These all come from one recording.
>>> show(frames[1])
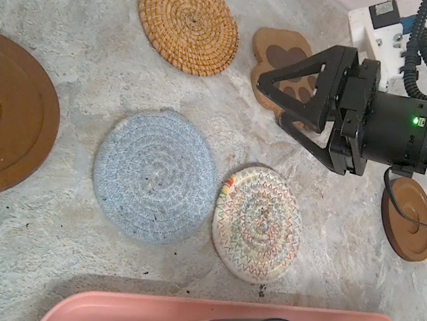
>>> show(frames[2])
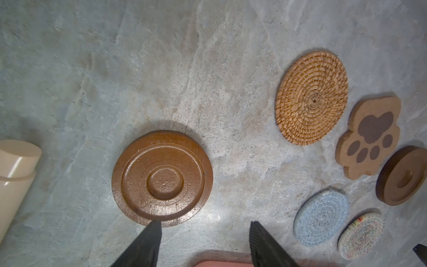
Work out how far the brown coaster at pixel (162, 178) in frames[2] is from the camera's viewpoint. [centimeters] Somewhere near 17.4 cm.
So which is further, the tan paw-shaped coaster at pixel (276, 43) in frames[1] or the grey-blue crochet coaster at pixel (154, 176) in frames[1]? The more distant is the tan paw-shaped coaster.
